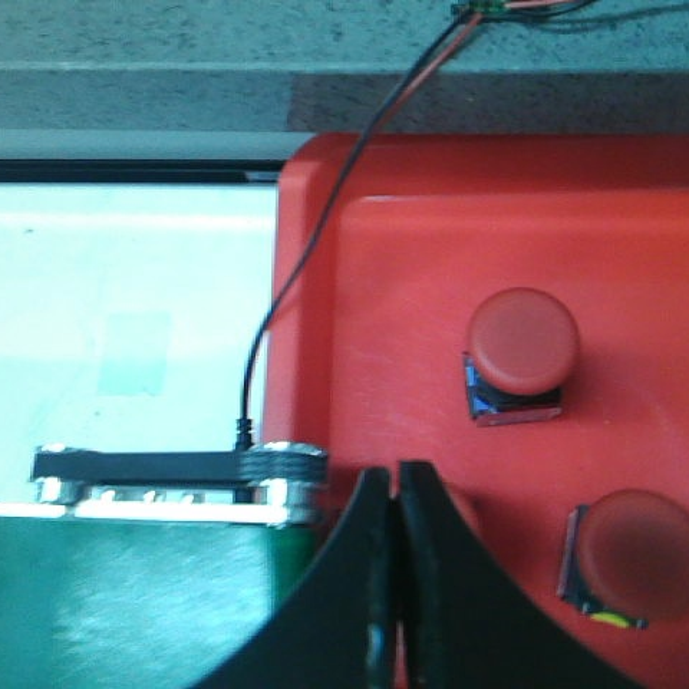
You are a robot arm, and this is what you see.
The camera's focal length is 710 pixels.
To fit around the red button @ (521, 338), the fingers should spread thirty-six millimetres.
